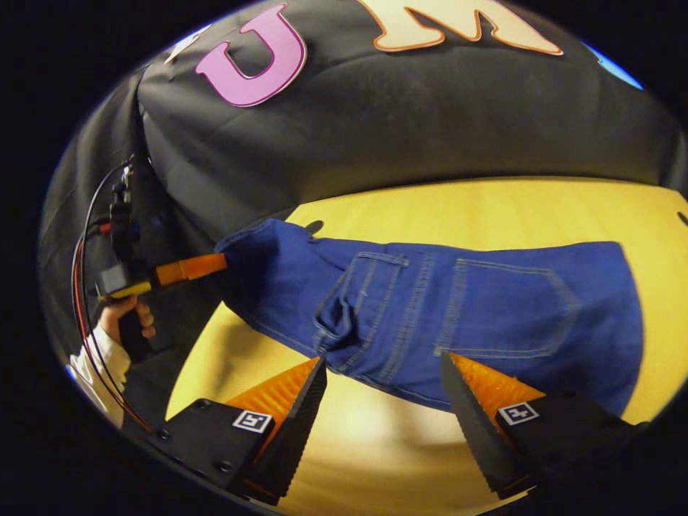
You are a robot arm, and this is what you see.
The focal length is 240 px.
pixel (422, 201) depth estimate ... 42 centimetres
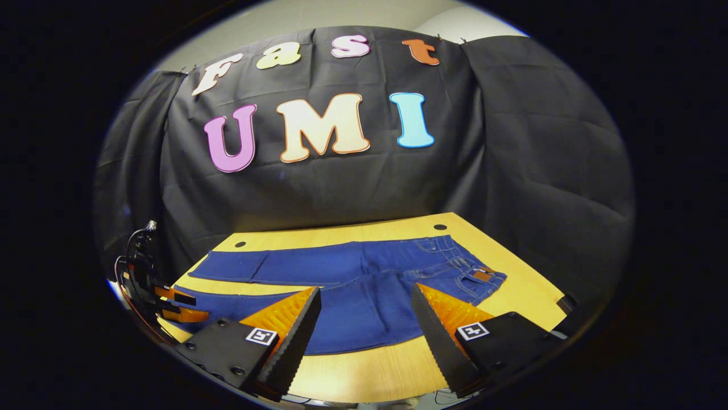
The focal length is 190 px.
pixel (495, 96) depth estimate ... 55 centimetres
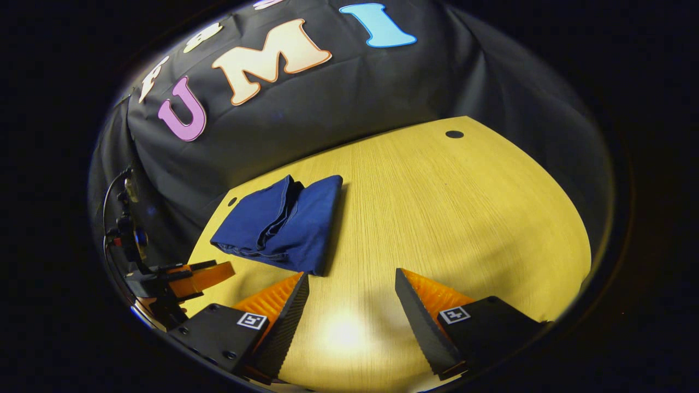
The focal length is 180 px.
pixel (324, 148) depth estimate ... 59 centimetres
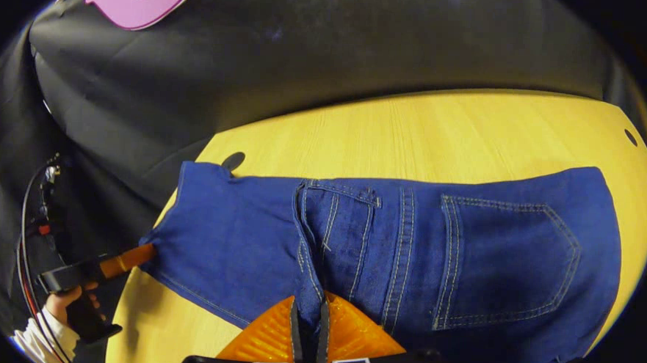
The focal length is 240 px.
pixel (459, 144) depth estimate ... 27 centimetres
